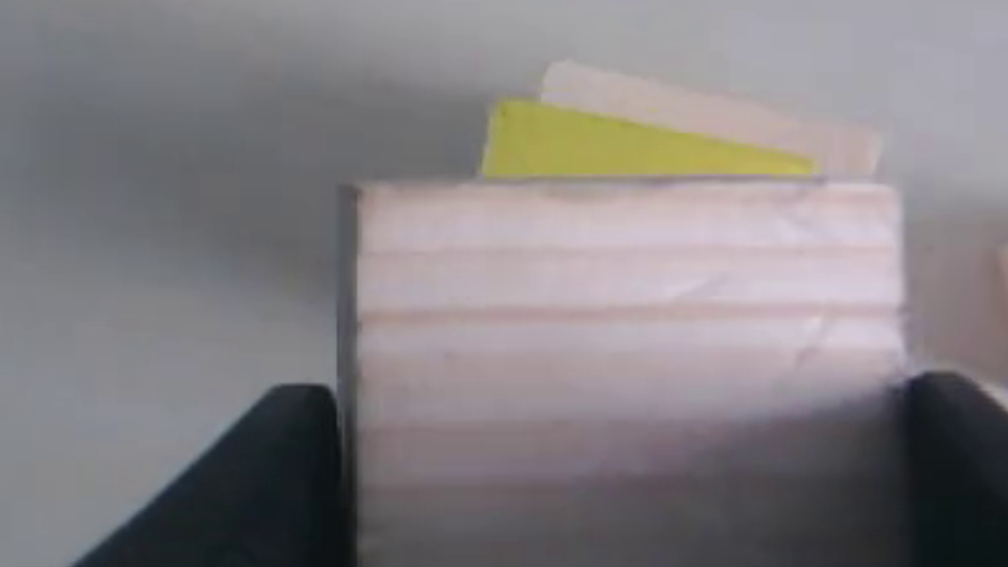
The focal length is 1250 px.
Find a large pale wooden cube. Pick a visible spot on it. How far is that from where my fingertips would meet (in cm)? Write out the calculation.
Where the fingertips would meet: at (619, 476), depth ≈ 12.0 cm
Large pale wooden cube: at (626, 453), depth ≈ 10.8 cm
Ahead = object depth − fingertip depth = 10.8 − 12.0 = -1.2 cm
Right of the fingertips ≈ 0.0 cm
Down from the fingertips ≈ -0.5 cm
Distance = √(ahead² + right² + down²) = √((-1.2)² + 0.0² + (-0.5)²) = 1.3 cm
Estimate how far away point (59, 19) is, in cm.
40.5
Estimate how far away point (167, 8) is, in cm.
39.9
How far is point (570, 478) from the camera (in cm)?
10.7
